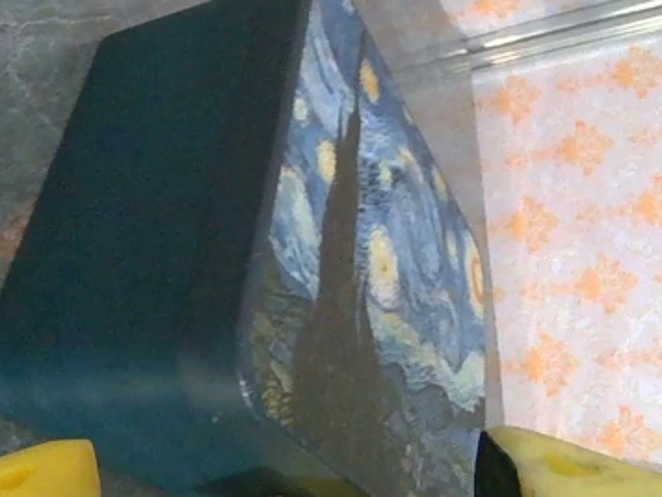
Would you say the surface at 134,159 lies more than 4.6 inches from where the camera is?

yes

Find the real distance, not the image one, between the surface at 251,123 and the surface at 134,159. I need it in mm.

~34 millimetres

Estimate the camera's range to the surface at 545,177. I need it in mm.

~770 millimetres

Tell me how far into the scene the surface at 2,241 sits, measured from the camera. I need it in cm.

~17.7 centimetres

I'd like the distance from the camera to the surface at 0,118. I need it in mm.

~180 millimetres

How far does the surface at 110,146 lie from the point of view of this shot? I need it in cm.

~18.5 centimetres

